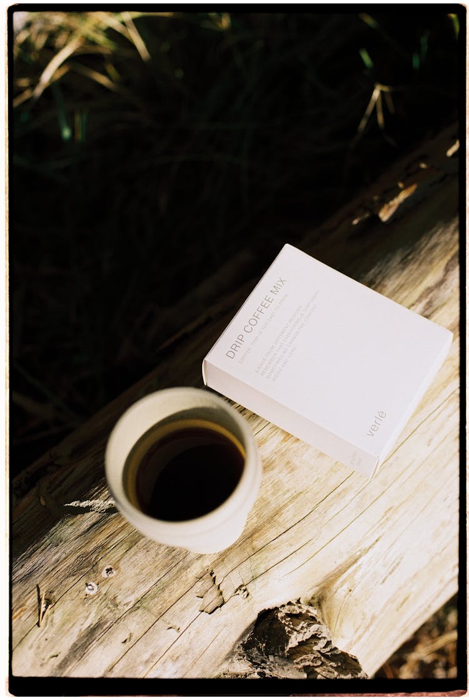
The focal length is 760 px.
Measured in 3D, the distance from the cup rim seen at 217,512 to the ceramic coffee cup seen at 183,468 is 7.2 cm.
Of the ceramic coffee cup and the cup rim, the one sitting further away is the ceramic coffee cup.
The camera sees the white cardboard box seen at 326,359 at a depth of 43.2 cm.
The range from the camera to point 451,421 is 47.3 cm.
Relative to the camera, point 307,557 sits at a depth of 44.8 cm.
